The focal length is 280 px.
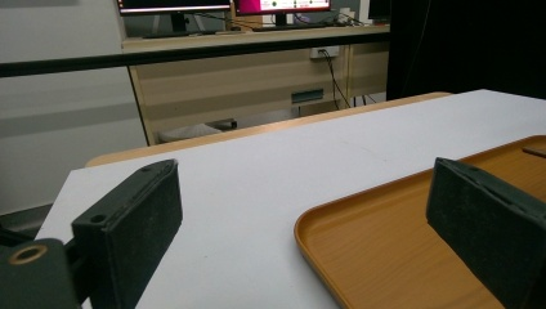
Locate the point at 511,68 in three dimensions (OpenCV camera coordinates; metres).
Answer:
(0.906, -0.325, 1.053)

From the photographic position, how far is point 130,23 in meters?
1.67

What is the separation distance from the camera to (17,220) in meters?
1.21

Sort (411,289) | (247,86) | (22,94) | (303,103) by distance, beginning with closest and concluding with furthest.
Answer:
(411,289) < (22,94) < (247,86) < (303,103)

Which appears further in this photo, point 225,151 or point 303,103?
point 303,103

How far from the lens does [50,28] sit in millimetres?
1035

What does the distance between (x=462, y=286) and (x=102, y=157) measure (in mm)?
480

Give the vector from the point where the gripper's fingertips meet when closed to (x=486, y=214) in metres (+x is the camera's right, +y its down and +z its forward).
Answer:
(0.044, 0.008, -0.044)

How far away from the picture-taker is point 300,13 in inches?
66.15

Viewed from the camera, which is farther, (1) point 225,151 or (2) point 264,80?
(2) point 264,80

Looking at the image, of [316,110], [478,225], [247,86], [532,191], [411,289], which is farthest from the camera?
[316,110]

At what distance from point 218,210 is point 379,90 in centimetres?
169.5

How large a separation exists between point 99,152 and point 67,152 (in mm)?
119

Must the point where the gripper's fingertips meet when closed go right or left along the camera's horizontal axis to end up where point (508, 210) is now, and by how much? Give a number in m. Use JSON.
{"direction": "right", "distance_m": 0.045}

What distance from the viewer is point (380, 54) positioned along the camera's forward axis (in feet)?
5.36

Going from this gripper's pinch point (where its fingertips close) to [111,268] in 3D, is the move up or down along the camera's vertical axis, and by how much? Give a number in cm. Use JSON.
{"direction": "down", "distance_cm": 1.7}

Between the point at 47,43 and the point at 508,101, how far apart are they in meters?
1.44

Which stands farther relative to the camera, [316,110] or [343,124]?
[316,110]

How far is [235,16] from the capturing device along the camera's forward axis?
1.64 meters

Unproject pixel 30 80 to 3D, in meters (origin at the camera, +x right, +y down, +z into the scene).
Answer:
(-0.929, -0.282, 1.057)

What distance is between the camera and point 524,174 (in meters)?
0.29

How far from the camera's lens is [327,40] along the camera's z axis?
1.20 metres

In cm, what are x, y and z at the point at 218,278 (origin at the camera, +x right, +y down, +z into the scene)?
(-3.8, 8.6, 19.3)

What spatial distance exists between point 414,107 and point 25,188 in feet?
4.92

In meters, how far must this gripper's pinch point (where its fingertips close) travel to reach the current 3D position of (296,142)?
0.30

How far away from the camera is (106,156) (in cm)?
44.4

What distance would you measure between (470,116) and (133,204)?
0.55m
